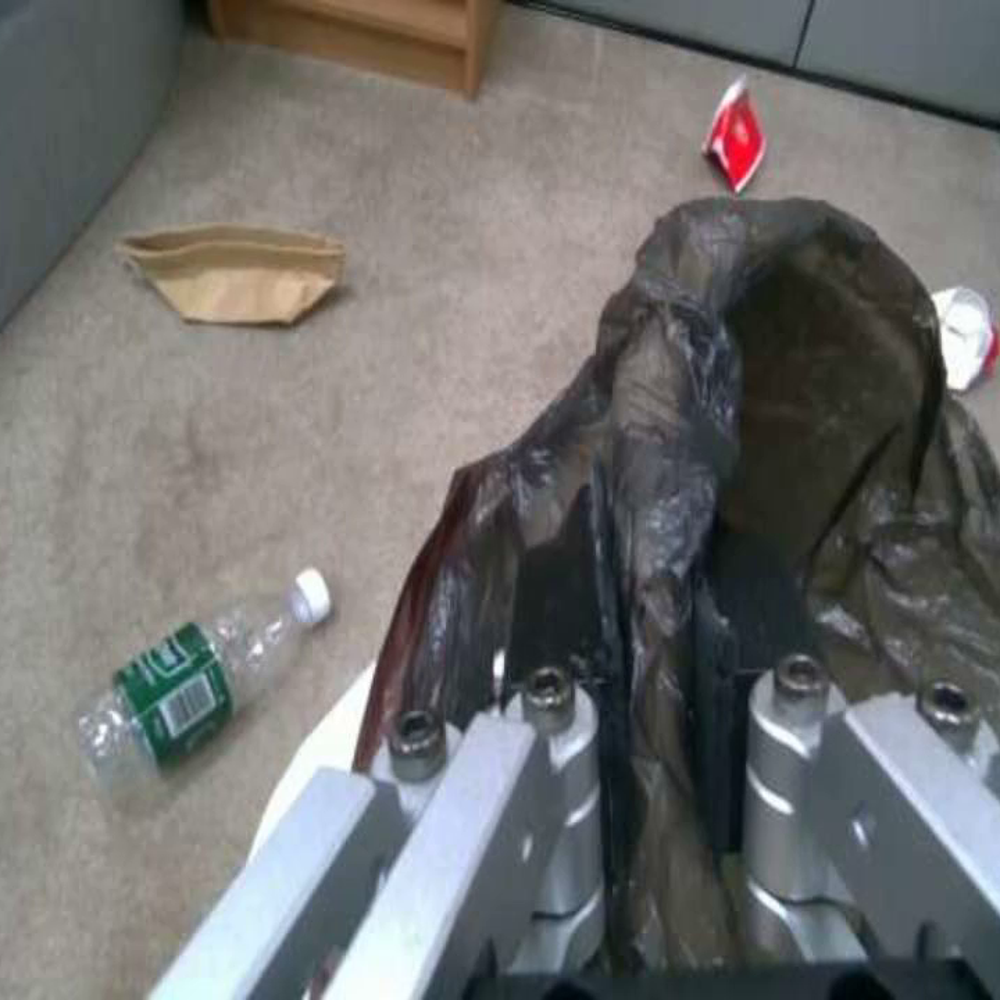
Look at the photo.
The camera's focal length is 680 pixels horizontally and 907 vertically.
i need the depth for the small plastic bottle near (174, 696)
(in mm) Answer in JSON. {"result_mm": 461}
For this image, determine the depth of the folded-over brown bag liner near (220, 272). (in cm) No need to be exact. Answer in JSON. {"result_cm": 73}
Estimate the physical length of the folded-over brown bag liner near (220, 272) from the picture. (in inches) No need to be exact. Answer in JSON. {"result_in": 8}
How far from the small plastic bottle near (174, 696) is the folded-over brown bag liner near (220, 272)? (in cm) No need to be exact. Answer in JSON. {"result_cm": 41}
